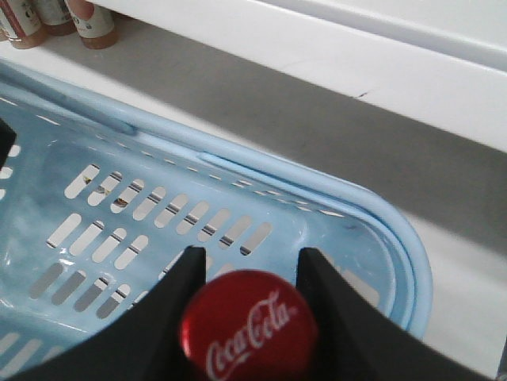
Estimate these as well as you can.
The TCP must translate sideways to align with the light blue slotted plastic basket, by 11.5 cm to the left.
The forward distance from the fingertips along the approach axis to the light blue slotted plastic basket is 21.8 cm.
